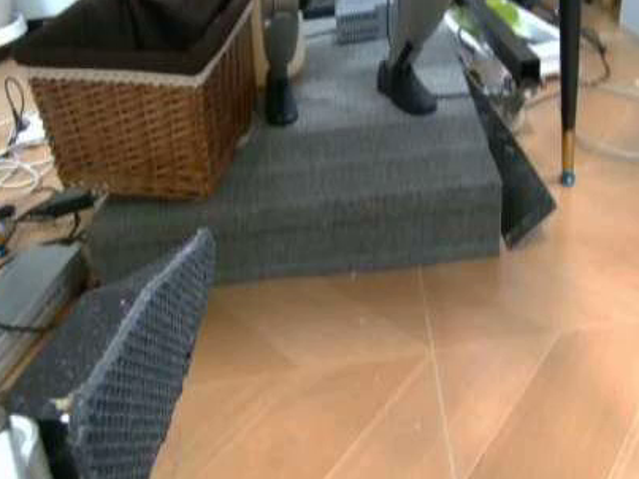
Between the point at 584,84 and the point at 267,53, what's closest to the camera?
The point at 267,53.
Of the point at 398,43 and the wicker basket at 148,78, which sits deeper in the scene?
The point at 398,43.
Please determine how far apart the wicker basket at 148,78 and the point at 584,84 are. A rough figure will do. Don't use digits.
One thousand one hundred eighty-one millimetres.
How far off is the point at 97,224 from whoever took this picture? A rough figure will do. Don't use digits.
One thousand thirty-eight millimetres.
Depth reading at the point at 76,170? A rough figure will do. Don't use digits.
One thousand twenty-five millimetres.
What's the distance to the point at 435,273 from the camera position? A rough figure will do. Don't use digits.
Nine hundred thirty-nine millimetres.
